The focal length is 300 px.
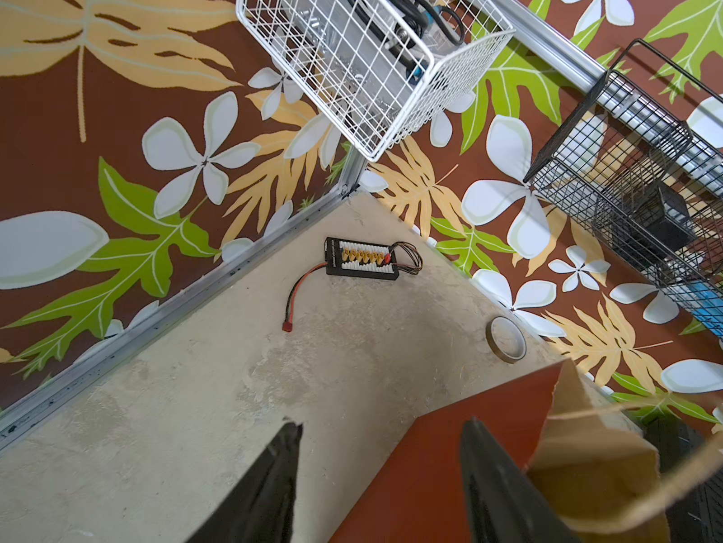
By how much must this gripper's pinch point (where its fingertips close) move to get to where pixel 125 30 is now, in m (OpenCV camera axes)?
(-0.162, -0.198, 0.116)

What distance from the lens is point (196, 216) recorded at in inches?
15.64

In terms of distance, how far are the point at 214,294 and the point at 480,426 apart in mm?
448

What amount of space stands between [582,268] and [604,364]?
236 millimetres

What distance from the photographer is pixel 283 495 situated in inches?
3.28

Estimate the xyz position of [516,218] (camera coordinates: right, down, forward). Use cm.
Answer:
(30.4, -9.6, 56.6)

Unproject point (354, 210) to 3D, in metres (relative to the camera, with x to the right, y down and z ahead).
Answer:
(-0.012, -0.122, 0.652)

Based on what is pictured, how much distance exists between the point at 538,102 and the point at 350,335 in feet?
1.493

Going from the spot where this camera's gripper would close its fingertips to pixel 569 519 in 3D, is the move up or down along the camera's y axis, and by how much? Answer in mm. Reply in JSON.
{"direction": "down", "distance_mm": 127}

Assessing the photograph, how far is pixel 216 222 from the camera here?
1.453ft

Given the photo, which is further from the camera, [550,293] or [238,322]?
[550,293]

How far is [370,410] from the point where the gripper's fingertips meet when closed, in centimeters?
37.3

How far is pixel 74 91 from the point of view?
21.2 centimetres

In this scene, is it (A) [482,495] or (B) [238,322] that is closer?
(A) [482,495]

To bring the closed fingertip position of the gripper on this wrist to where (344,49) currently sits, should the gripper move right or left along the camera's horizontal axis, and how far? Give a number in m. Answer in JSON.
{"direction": "left", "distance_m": 0.020}

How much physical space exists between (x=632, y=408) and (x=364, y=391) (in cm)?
63.7

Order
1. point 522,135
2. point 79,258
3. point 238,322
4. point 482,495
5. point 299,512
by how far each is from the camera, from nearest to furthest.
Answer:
1. point 482,495
2. point 79,258
3. point 299,512
4. point 238,322
5. point 522,135

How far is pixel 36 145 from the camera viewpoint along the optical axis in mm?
217

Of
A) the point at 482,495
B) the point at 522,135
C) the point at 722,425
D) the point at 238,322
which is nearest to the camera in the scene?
the point at 482,495

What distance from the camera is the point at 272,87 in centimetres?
35.5

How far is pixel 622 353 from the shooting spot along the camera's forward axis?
1.911 feet

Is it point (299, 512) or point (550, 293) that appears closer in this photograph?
point (299, 512)

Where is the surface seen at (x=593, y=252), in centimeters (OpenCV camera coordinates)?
(42.4, -3.3, 51.8)

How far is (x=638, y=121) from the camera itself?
374 mm

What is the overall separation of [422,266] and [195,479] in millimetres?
471

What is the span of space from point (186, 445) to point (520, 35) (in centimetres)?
64.5

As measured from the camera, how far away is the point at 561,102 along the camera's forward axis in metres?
0.435
